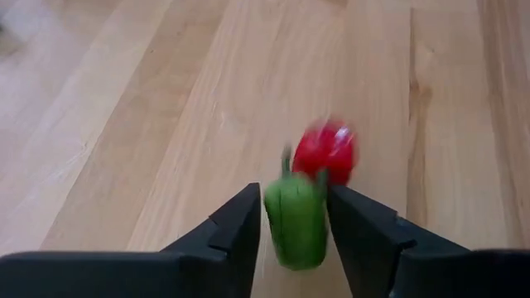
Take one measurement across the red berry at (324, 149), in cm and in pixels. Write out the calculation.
Actual span ~ 2.5 cm
Opposite edges: (300, 142), (355, 158)
Span in pixels = sqrt((355 - 300)**2 + (158 - 142)**2) = 57 px
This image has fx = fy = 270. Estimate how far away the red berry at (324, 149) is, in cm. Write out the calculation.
Distance = focal length * actual span / span in pixels = 270 * 2.5 / 57 = 11.8 cm
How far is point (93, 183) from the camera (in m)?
0.154
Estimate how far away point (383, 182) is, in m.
0.145
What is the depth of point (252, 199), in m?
0.088
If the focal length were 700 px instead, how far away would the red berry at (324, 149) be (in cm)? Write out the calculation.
Distance = focal length * actual span / span in pixels = 700 * 2.5 / 57 = 30.7 cm
